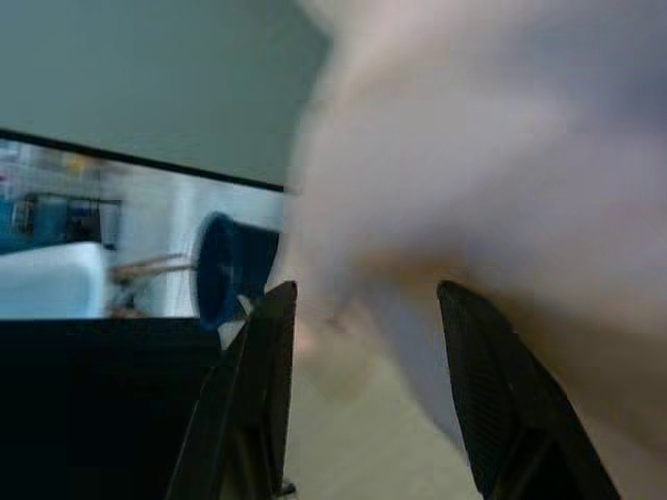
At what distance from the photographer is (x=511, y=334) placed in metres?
0.083

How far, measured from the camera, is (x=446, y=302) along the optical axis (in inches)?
3.97

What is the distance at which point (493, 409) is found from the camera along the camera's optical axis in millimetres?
77

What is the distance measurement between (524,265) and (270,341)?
56mm

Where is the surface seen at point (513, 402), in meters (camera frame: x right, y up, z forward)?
(0.029, -0.026, 0.071)

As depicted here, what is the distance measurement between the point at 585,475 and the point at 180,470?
0.059 meters

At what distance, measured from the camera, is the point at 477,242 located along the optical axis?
0.097 m

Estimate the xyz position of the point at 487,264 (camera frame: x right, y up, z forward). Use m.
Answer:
(0.034, -0.004, 0.097)

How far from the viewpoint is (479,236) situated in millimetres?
96

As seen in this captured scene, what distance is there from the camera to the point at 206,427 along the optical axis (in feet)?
0.222

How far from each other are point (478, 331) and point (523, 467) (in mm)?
24

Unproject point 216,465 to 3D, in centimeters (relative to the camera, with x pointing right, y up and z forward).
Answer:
(-1.8, -3.2, 6.2)

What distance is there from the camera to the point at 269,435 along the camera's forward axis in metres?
0.072

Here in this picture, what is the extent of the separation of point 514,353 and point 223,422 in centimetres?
5.3

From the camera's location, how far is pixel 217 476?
0.061 m

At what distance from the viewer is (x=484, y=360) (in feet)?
0.268
